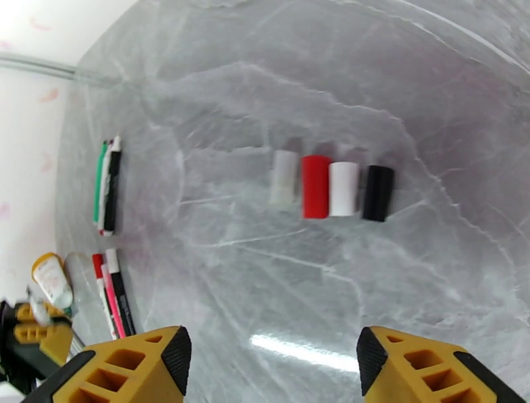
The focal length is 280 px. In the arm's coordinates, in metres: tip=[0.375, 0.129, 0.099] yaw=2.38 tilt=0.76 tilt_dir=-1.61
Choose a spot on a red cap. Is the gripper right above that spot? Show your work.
Red cap: pixel (96, 258)
Spot straight below the gripper: (351, 288)
Error right in the image ~ -0.361 m
Error up in the image ~ -0.014 m, ignoring height (the point only appears above the landing spot because of the viewpoint)
Image right, in the arm's axes = (cos(yaw), sin(yaw)) = (cos(2.38), sin(2.38)) = (-0.724, 0.690)
Image up, in the arm's axes = (-sin(yaw), cos(yaw)) = (-0.690, -0.724)
Move = error right * image right + error up * image up = -0.361 * (-0.724, 0.690) + (-0.014) * (-0.690, -0.724) = (0.271, -0.239) m
New position = tip + move = (0.375, 0.129) + (0.271, -0.239) = (0.646, -0.110) m
Length of the move = sqrt(0.271**2 + (-0.239)**2) = 0.361 m
Lined up (within 0.02 m)? 0.361 >= 0.02, so no
